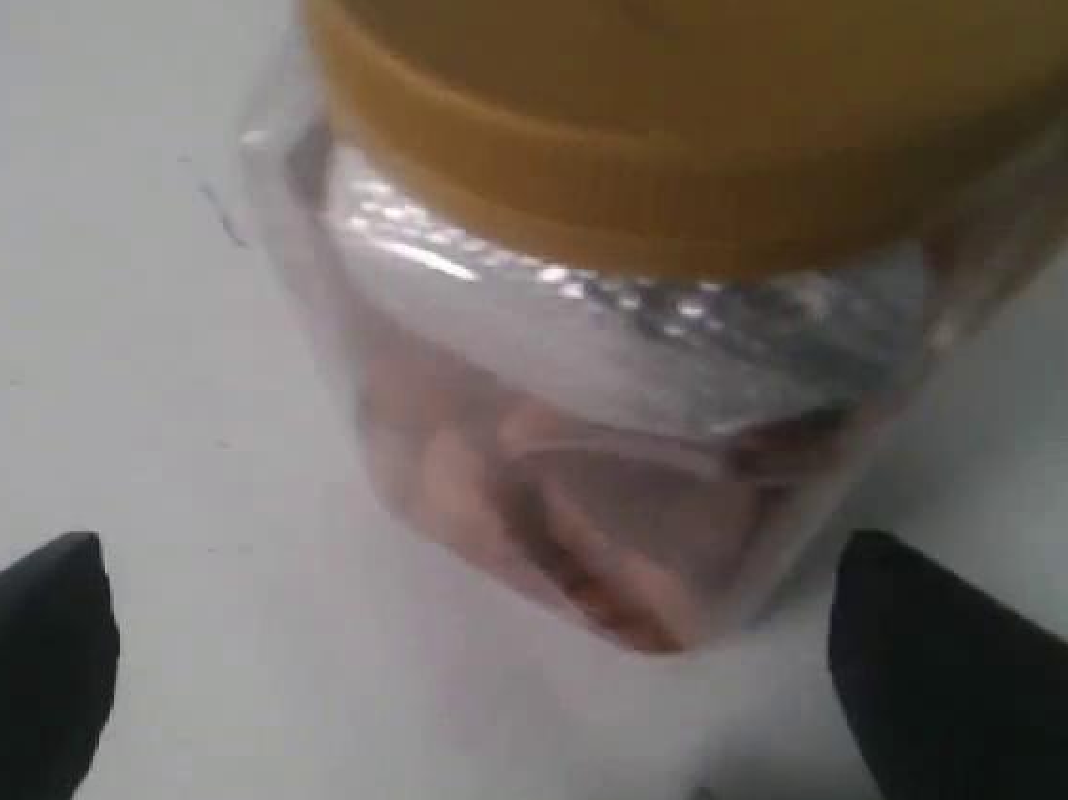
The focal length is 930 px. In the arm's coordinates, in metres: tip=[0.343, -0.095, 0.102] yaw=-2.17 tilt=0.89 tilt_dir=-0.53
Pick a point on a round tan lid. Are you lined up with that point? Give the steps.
Round tan lid: at (659, 105)
Spot straight below the gripper: (503, 716)
Offset right in the image ~ 0.019 m
Offset up in the image ~ 0.020 m
Image right, in the arm's axes = (cos(yaw), sin(yaw)) = (cos(-2.17), sin(-2.17)) = (-0.564, -0.826)
Image up, in the arm's axes = (-sin(yaw), cos(yaw)) = (0.826, -0.564)
Move = offset right * image right + offset up * image up = 0.019 * (-0.564, -0.826) + 0.020 * (0.826, -0.564) = (0.006, -0.027) m
New position = tip + move = (0.343, -0.095) + (0.006, -0.027) = (0.349, -0.122) m
Length of the move = sqrt(0.006**2 + (-0.027)**2) = 0.028 m
Lined up (within 0.02 m)? 0.028 >= 0.02, so no
